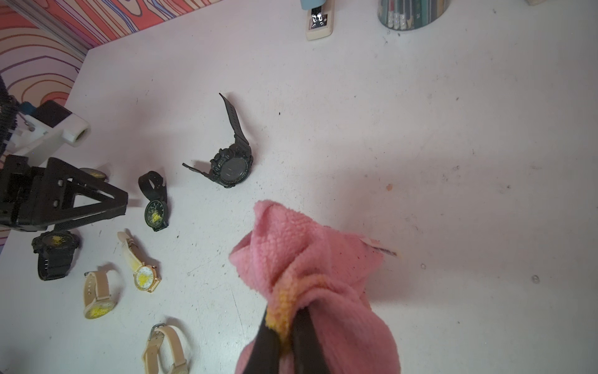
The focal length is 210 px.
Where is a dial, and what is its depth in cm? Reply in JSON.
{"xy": [154, 209], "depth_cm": 32.0}
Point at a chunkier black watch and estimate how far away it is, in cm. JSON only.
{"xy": [231, 162], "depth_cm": 26.0}
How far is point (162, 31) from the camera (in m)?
0.49
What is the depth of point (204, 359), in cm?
24.2
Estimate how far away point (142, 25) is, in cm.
55.2
